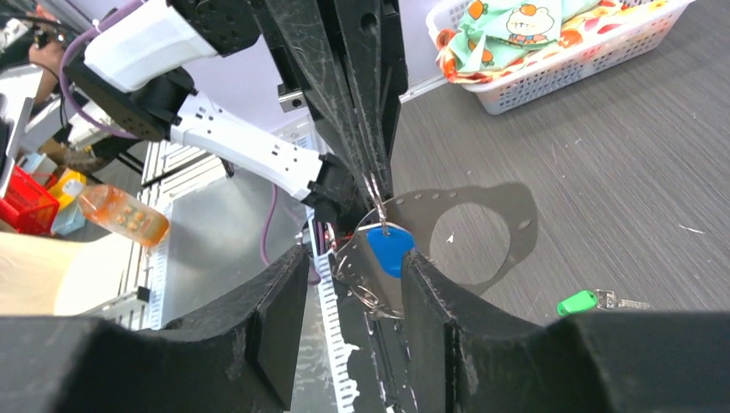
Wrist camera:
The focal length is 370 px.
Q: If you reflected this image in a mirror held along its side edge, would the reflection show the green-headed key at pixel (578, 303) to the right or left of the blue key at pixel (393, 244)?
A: left
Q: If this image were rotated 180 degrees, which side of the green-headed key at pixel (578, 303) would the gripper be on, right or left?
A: right
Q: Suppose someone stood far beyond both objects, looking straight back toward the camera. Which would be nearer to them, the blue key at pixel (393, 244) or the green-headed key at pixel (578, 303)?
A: the green-headed key
